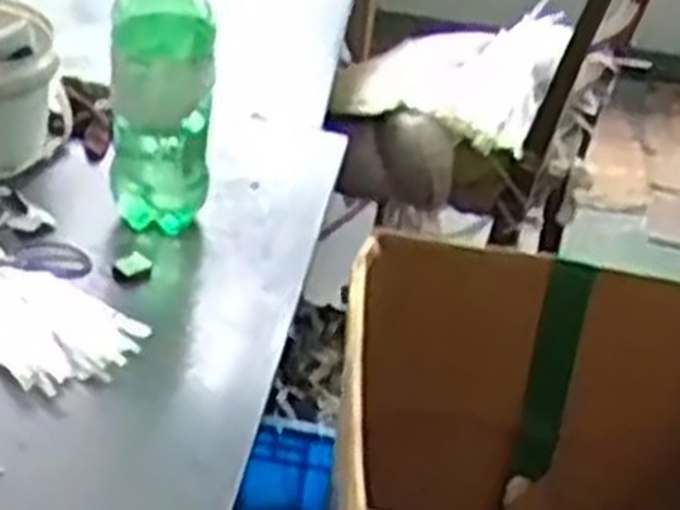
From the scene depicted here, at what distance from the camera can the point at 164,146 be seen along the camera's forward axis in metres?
1.238

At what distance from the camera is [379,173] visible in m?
1.903

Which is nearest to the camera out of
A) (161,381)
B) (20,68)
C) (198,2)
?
(161,381)

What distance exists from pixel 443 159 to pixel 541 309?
626 millimetres

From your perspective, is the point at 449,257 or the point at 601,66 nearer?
the point at 449,257

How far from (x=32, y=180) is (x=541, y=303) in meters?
0.643

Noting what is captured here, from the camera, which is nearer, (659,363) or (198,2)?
(198,2)

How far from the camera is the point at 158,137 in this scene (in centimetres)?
122.6

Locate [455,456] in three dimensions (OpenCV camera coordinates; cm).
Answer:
(13.5, 23.5, 135.9)

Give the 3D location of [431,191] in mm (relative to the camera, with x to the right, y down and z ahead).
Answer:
(152, -106, 1946)

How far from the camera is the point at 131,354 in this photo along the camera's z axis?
107.4cm

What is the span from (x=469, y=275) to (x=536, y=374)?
0.793ft

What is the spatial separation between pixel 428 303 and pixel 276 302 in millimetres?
234

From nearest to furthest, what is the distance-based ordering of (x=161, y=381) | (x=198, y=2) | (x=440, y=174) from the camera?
(x=161, y=381) < (x=198, y=2) < (x=440, y=174)

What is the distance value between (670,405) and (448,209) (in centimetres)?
67.7

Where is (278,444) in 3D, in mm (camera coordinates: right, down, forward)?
(-79, 244, 1502)

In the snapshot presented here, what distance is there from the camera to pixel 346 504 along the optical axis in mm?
947

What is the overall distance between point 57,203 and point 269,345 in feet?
1.362

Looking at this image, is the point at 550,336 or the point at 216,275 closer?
the point at 216,275

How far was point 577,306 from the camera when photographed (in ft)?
4.414

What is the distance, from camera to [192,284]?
46.98 inches

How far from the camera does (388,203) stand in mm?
1969

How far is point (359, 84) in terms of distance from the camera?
2088 millimetres
